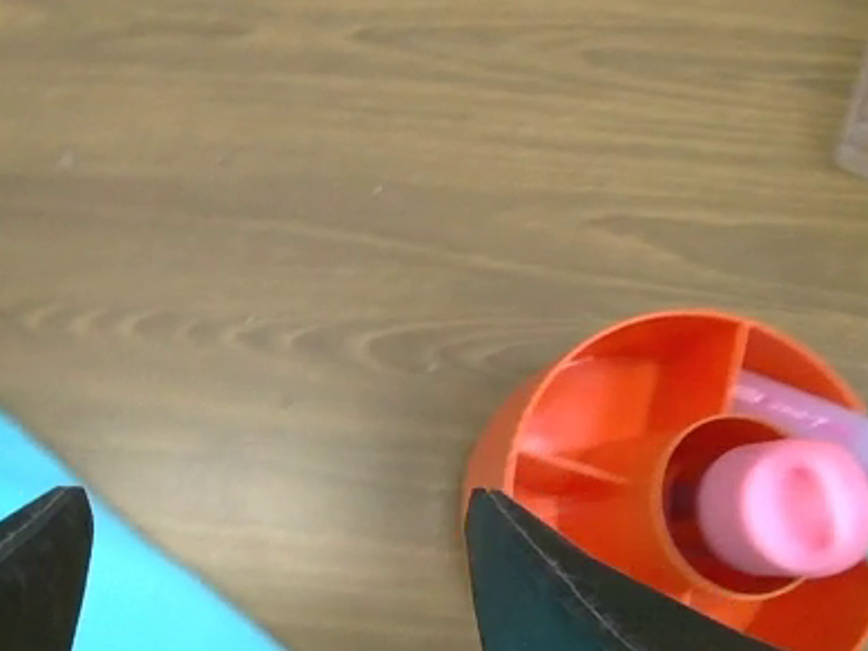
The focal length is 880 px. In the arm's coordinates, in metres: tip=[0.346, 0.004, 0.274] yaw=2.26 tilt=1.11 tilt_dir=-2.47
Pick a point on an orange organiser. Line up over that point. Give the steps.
Orange organiser: pixel (592, 475)
Going straight down, the gripper lands at: (278, 570)
Gap right in the picture ≈ 0.114 m
Gap up in the picture ≈ 0.029 m
Picture right, in the arm's axes = (cos(yaw), sin(yaw)) = (cos(2.26), sin(2.26)) = (-0.636, 0.772)
Picture up, in the arm's axes = (-sin(yaw), cos(yaw)) = (-0.772, -0.636)
Move = gap right × picture right + gap up × picture up = 0.114 × (-0.636, 0.772) + 0.029 × (-0.772, -0.636) = (-0.095, 0.070) m
Target = tip + move = (0.346, 0.004) + (-0.095, 0.070) = (0.251, 0.074) m
Length of the move = √((-0.095)² + 0.070²) = 0.118 m
Already lined up (within 0.02 m)? 0.118 ≥ 0.02, so no
